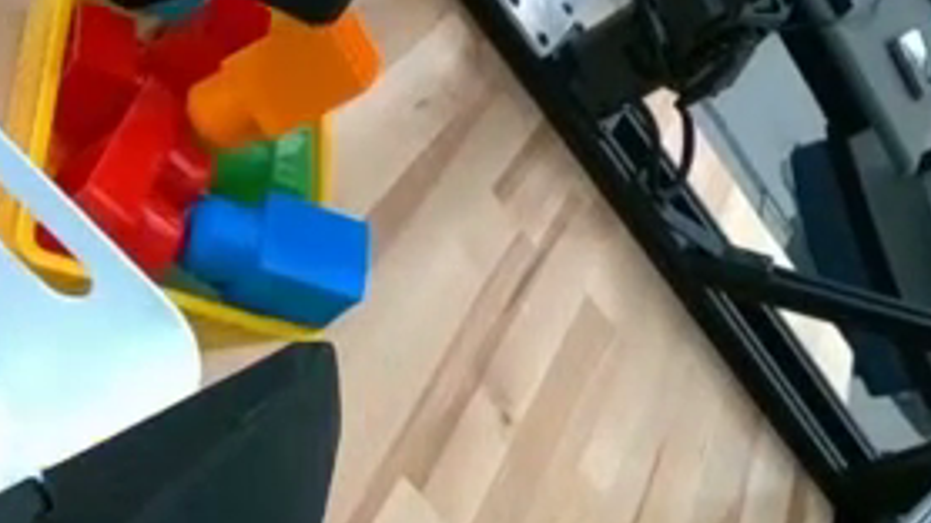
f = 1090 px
So how long's the blue block at pixel <276, 253>?
A. 5.8 cm
B. 11.1 cm
Answer:
A. 5.8 cm
What depth would a depth sensor at the camera report for the blue block at pixel <276, 253>?
A. 12.8 cm
B. 58.5 cm
C. 21.3 cm
D. 35.3 cm
Answer:
D. 35.3 cm
Is the blue block at pixel <276, 253> more than 2 cm wide, edge to edge?
A. Yes
B. No
Answer:
A. Yes
